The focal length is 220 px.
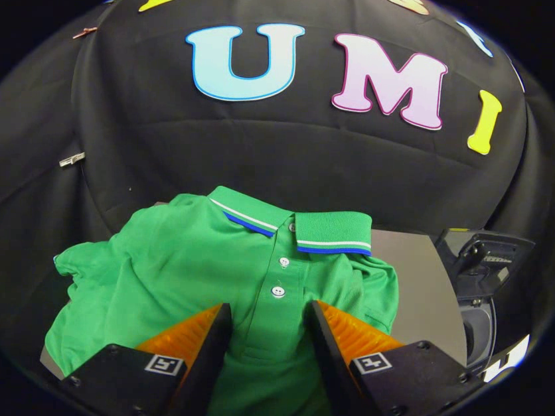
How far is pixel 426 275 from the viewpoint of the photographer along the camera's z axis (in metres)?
0.186

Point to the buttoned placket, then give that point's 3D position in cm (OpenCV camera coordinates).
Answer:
(279, 279), at (0.2, 6.1, 15.4)

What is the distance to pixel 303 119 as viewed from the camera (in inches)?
23.42

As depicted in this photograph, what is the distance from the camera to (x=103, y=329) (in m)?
0.094

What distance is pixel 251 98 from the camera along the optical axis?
0.561 m

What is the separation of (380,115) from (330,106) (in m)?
0.159

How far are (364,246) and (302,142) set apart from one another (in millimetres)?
541

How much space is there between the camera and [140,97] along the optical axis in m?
0.540

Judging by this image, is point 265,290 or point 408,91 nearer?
point 265,290

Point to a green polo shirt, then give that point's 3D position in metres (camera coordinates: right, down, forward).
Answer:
[159, 273], at (-0.097, 0.060, 0.154)

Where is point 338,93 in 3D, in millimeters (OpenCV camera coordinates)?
(177, -383, 535)

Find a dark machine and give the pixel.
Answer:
[481,273]

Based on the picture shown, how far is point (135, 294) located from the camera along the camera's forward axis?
129 millimetres

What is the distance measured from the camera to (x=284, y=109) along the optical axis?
58.1 cm

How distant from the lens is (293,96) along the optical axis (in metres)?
0.552

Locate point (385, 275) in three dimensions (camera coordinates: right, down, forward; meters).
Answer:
(0.094, 0.065, 0.163)

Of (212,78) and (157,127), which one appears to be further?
(157,127)

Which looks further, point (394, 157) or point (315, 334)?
point (394, 157)

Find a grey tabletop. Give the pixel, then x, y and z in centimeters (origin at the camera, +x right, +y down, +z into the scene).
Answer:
(425, 286), at (15.5, 8.9, 17.3)

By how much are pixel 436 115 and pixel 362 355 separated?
794 millimetres

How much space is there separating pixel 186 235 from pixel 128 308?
0.092 meters
